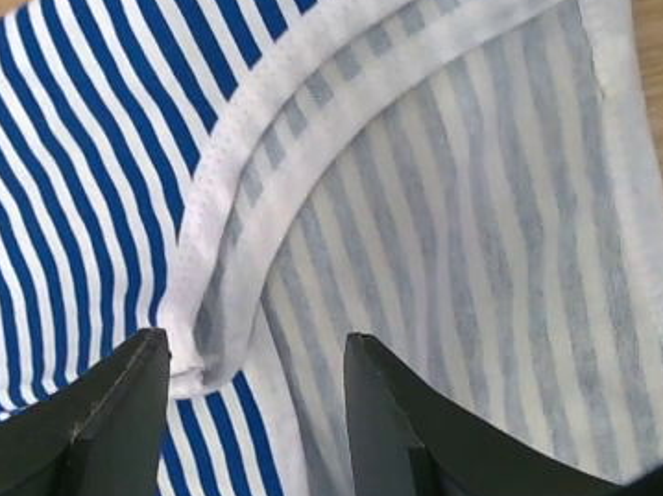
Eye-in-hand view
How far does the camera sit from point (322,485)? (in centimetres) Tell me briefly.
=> Roughly 19.5cm.
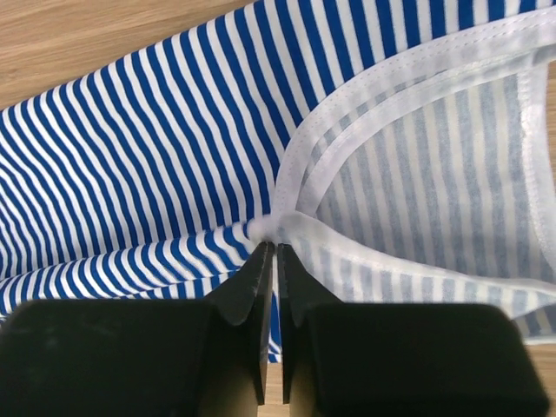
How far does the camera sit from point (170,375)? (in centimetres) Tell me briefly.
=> Roughly 3.3cm.
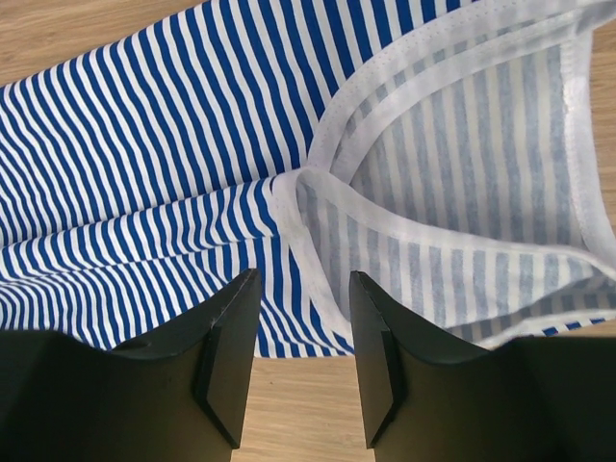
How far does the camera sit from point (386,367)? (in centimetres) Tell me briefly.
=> Roughly 7.6cm.
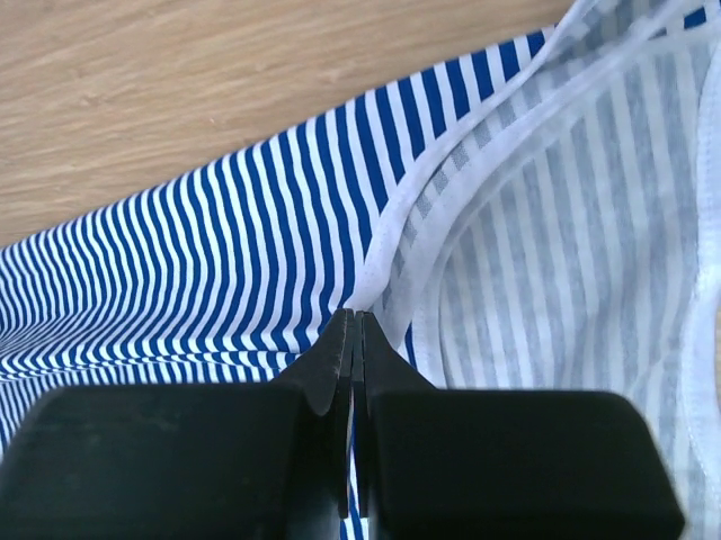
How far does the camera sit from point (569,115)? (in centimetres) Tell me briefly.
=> Roughly 15.6cm.
